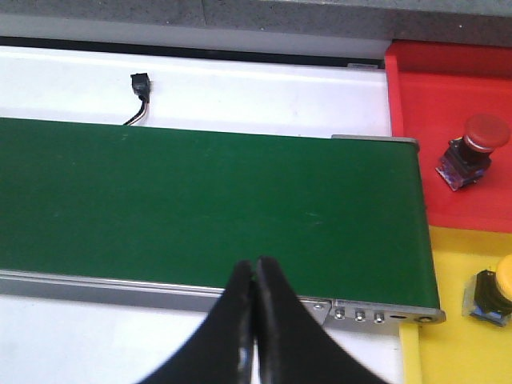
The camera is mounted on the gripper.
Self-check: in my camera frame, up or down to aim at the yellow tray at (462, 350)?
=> down
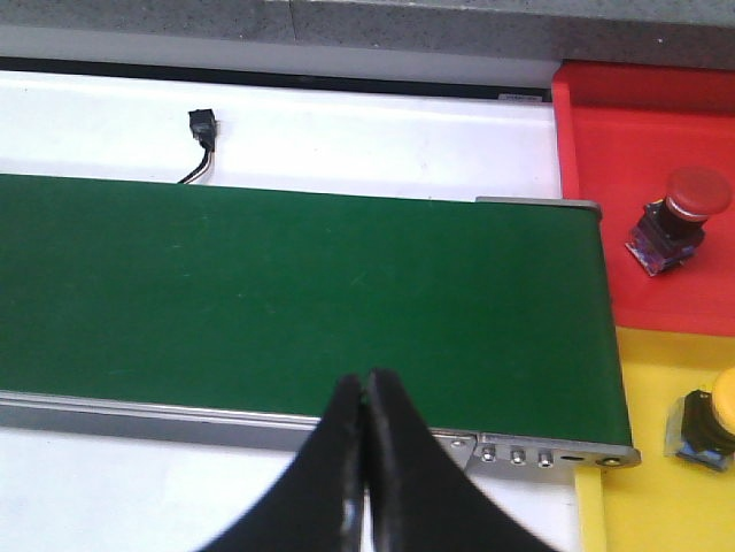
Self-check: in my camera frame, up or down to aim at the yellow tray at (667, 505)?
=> down
